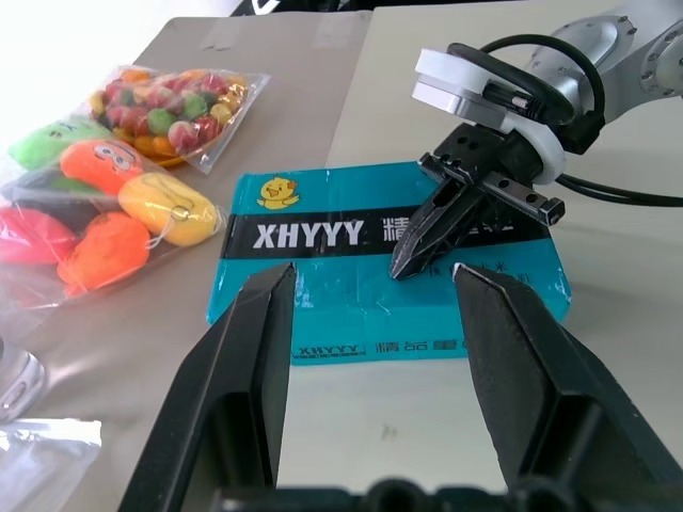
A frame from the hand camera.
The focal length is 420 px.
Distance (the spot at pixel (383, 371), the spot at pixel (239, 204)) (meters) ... 0.162
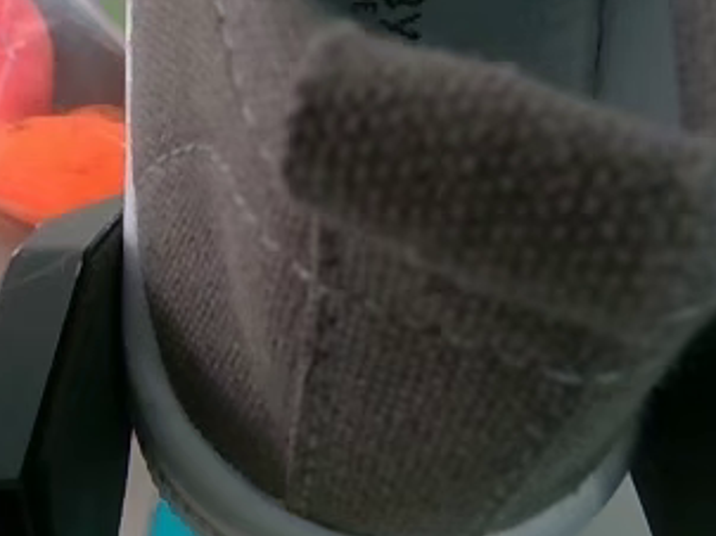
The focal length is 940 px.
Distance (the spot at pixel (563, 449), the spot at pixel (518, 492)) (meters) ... 0.005
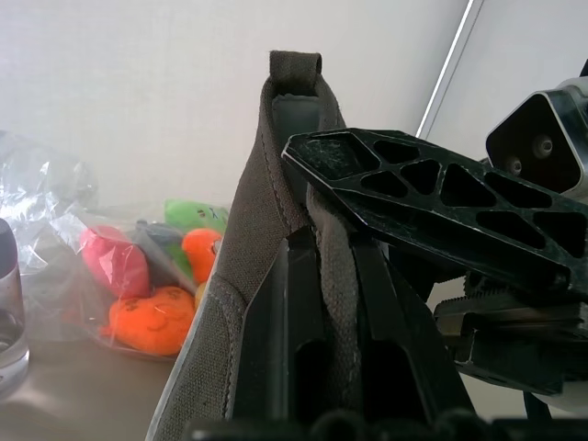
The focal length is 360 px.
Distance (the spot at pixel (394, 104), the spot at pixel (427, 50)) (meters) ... 0.131
